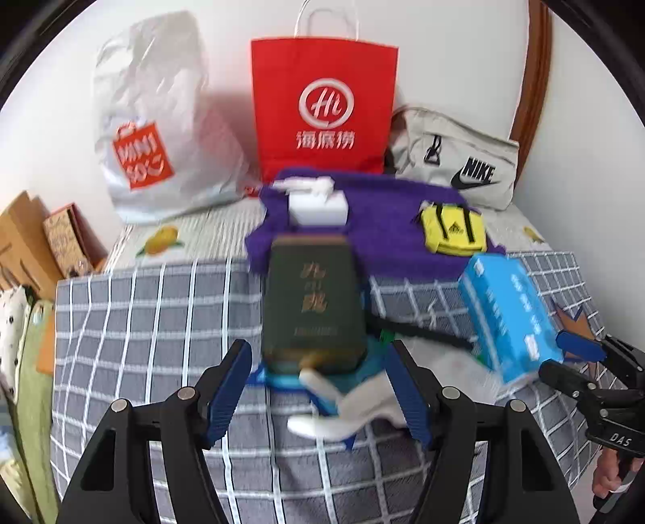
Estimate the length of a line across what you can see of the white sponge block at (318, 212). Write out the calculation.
Physical size ≈ 4.6 cm
Edges: (318, 194), (318, 226)
Size in pixels = 226 - 194 = 32 px
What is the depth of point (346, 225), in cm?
34.4
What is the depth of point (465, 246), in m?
0.31
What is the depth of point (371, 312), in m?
0.26
